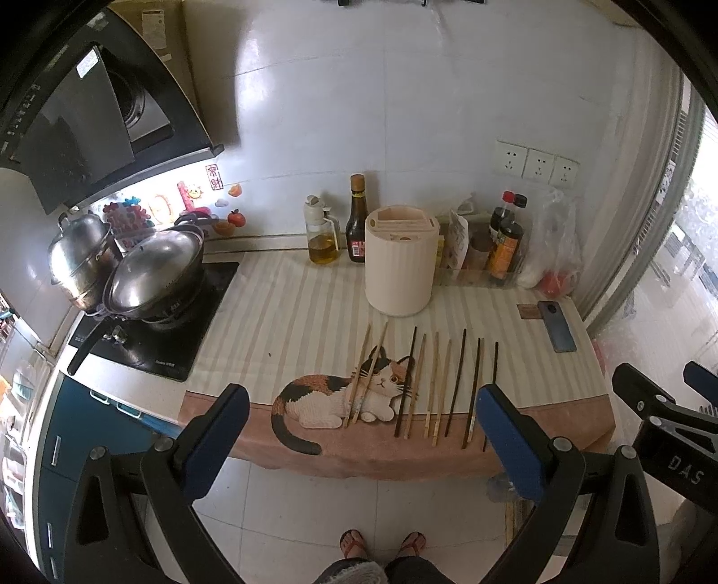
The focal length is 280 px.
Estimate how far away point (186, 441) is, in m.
0.070
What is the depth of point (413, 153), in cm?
58.3
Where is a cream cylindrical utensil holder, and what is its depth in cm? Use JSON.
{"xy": [400, 261], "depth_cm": 50.9}
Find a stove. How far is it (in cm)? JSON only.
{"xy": [157, 324], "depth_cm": 60.9}
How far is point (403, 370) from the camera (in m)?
0.540
